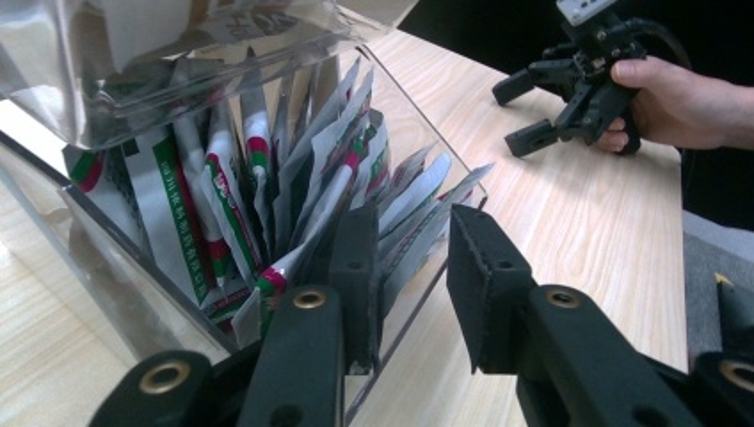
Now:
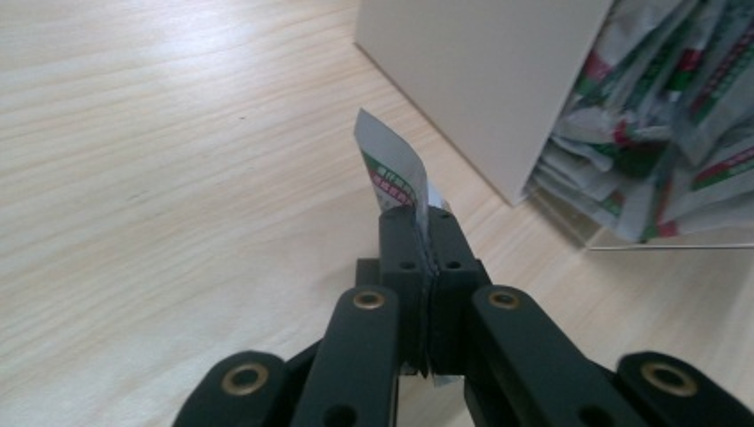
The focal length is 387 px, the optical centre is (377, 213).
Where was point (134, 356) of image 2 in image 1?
out of view
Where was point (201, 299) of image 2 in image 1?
out of view
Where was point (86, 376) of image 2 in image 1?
out of view
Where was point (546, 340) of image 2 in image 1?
on the gripper
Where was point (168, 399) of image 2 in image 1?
out of view
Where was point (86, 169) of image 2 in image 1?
out of view
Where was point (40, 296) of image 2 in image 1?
out of view
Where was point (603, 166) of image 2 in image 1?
hidden
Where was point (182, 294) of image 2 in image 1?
out of view
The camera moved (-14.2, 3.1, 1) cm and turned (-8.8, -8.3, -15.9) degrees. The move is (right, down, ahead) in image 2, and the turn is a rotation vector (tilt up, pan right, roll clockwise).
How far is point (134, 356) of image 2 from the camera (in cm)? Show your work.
Same point in image 1: out of view, so can't triangulate
Depth ≈ 11.2 cm
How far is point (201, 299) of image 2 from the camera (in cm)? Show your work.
Same point in image 1: out of view, so can't triangulate
Depth ≈ 12.5 cm
